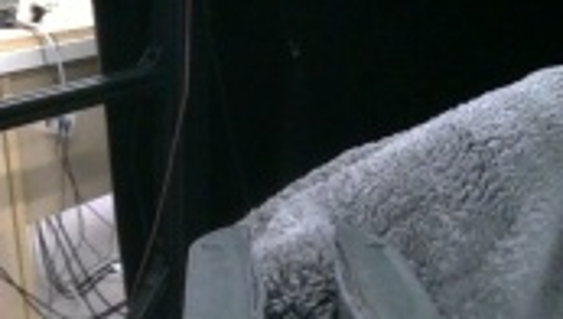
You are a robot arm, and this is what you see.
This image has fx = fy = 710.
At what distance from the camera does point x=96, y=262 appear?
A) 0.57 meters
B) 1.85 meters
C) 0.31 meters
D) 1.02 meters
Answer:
B) 1.85 meters
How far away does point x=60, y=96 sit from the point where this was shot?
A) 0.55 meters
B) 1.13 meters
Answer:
B) 1.13 meters
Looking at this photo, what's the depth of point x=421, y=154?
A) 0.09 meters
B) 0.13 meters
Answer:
B) 0.13 meters
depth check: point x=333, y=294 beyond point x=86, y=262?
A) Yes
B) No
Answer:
B) No
